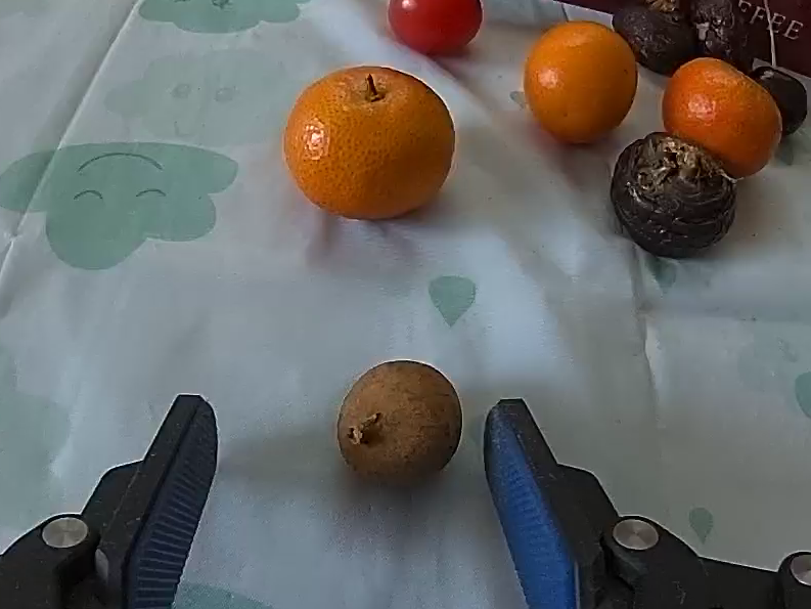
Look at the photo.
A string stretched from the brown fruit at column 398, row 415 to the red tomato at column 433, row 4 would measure 13 centimeters.
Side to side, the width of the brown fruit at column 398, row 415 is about 2 centimeters.
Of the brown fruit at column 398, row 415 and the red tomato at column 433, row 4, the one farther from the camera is the red tomato.
